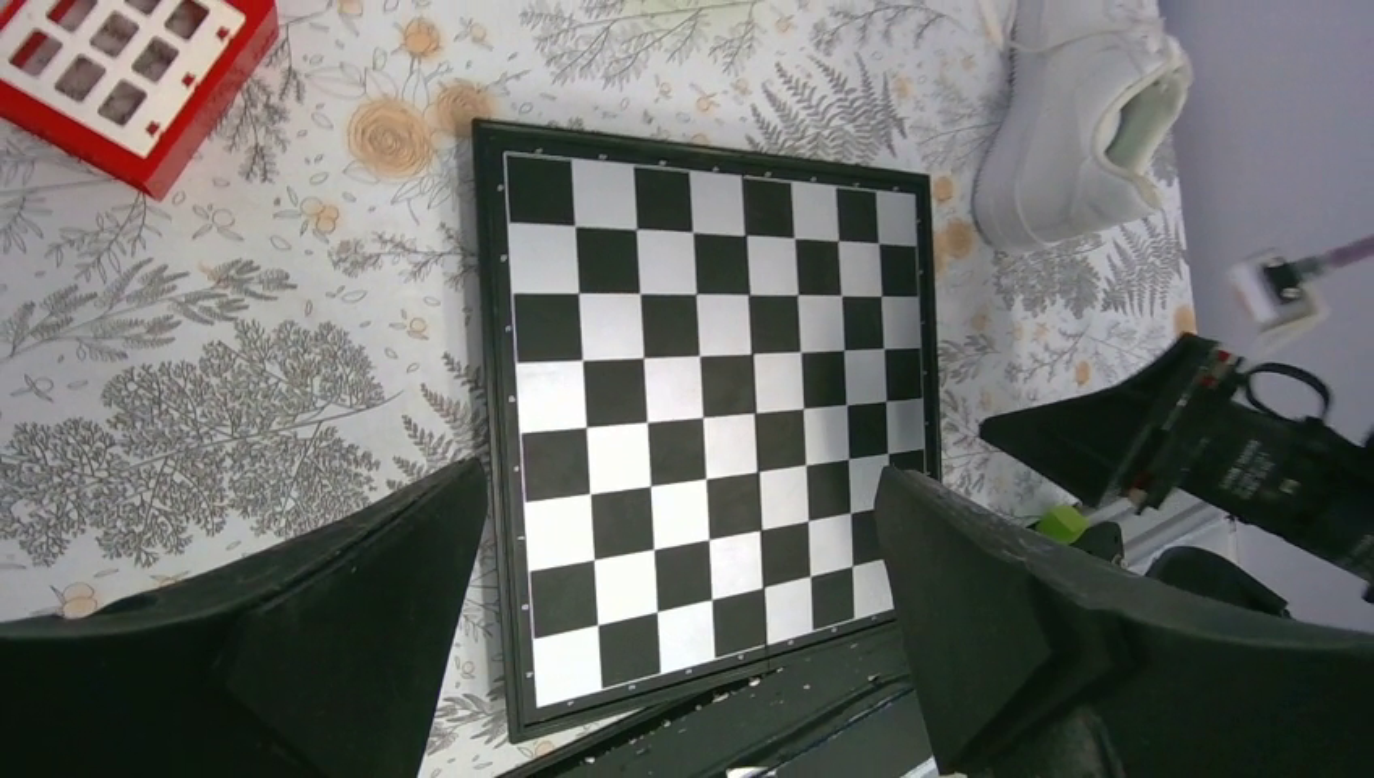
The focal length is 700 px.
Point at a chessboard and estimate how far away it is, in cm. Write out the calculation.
Position in the image: (708, 282)
Opposite edges: (700, 148), (724, 679)
Apparent span = sqrt((724 - 700)^2 + (679 - 148)^2) = 532 px
True span ≈ 31.2 cm
Depth = focal length * true span / apparent span = 700 * 31.2 / 532 = 41.1 cm
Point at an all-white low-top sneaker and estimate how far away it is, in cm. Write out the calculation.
Position in the image: (1099, 65)
Opposite edges: (1008, 111), (1158, 143)
Apparent span = sqrt((1158 - 1008)^2 + (143 - 111)^2) = 153 px
True span ≈ 10.8 cm
Depth = focal length * true span / apparent span = 700 * 10.8 / 153 = 49.4 cm
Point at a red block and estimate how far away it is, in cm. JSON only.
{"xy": [127, 72], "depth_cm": 27.0}
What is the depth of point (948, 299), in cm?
53.2
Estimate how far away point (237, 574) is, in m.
0.085
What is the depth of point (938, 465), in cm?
49.9
